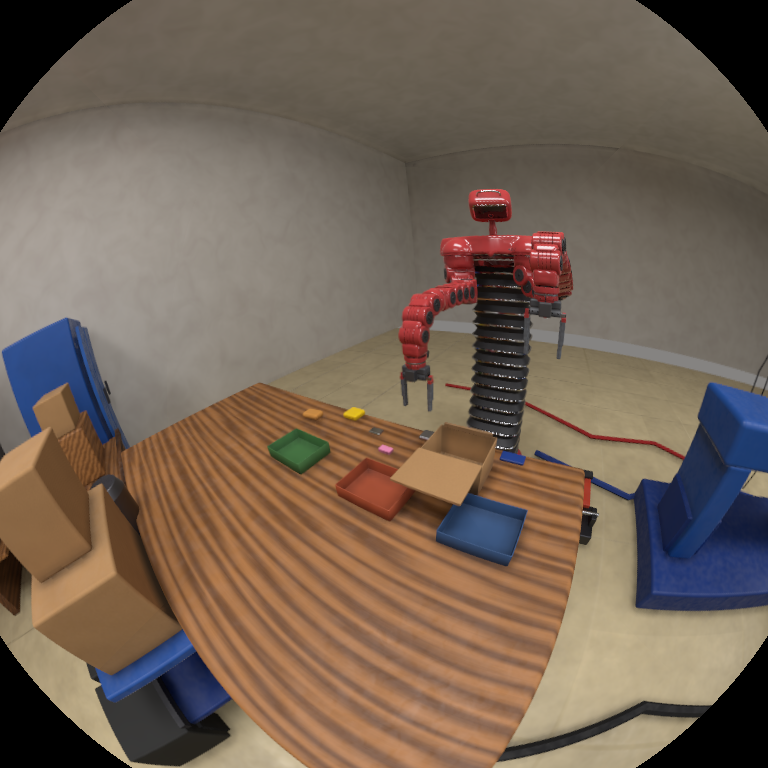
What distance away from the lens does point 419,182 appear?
18.719ft

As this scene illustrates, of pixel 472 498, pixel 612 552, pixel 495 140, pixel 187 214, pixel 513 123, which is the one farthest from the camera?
pixel 495 140

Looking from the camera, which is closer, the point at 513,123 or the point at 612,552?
the point at 612,552

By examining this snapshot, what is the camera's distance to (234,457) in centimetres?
102.1

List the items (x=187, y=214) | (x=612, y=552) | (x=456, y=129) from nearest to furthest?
(x=612, y=552) < (x=187, y=214) < (x=456, y=129)

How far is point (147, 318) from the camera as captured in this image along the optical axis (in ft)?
7.505

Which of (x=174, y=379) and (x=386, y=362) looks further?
(x=386, y=362)

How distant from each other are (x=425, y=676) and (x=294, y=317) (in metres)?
4.388

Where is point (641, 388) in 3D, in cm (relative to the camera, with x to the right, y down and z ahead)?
(348.3, 6.1, 259.8)

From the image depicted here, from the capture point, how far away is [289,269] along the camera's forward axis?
3840 millimetres

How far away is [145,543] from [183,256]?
325.5 centimetres

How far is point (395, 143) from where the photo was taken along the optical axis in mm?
4422

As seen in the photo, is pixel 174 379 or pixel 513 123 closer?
pixel 174 379

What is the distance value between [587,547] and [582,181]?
21.326ft

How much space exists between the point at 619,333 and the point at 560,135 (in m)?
4.406

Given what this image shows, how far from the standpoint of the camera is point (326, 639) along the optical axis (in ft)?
1.290

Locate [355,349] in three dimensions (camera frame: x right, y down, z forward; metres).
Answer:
(-0.532, -0.644, 5.121)

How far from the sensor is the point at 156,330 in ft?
7.916

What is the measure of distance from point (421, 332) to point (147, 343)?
10.660 ft

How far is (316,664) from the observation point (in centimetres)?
33.6

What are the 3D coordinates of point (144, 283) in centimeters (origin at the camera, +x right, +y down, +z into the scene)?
(-271.2, -113.8, 215.7)

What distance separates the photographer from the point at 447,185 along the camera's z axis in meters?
5.378

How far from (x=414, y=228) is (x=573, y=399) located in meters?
5.770
